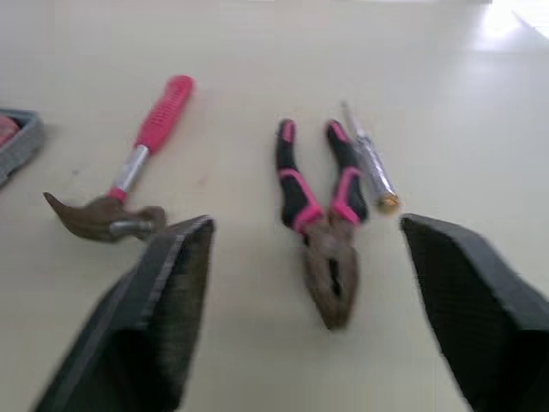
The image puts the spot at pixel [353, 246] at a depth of 180 millimeters.
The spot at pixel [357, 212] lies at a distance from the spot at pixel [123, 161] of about 153 millimeters.
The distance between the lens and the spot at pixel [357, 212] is 185 millimeters.
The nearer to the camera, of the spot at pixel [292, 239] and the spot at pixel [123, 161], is the spot at pixel [292, 239].
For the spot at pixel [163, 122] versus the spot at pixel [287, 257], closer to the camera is the spot at pixel [287, 257].
